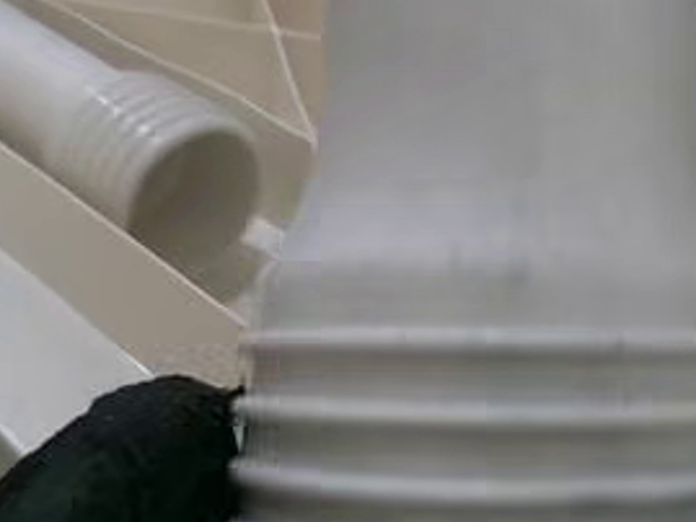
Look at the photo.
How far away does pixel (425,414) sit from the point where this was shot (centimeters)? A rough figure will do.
7 cm
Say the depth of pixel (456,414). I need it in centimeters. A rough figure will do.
7 cm
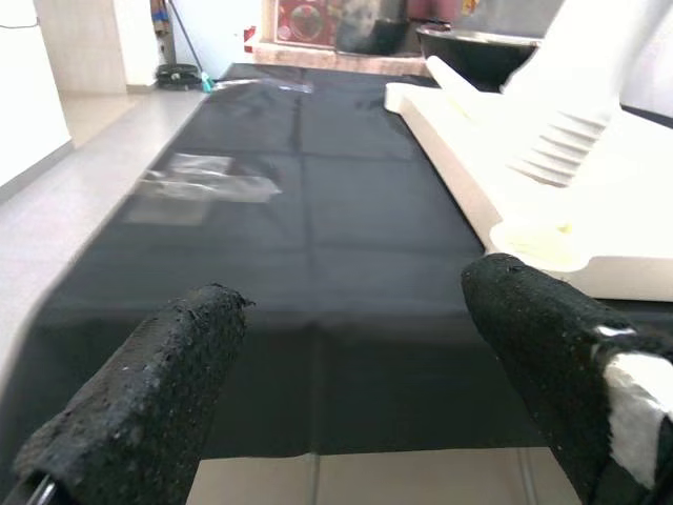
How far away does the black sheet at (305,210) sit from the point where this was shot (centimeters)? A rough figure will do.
36 cm
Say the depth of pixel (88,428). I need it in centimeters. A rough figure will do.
5 cm
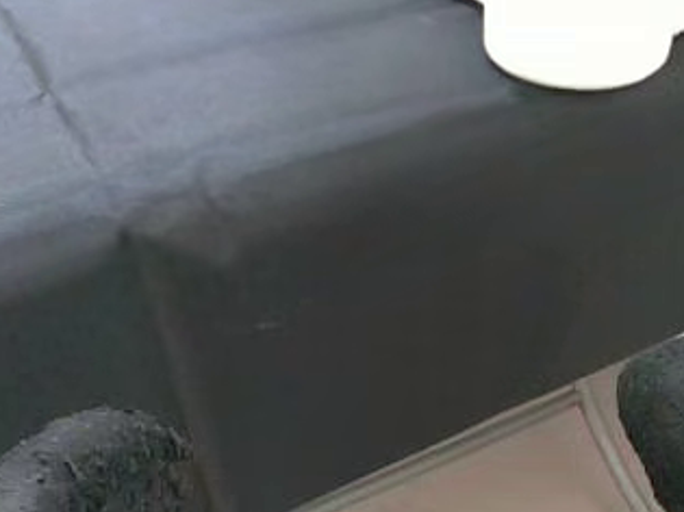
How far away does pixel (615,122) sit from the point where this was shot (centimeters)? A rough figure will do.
25 cm
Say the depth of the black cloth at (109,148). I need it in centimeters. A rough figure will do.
24 cm
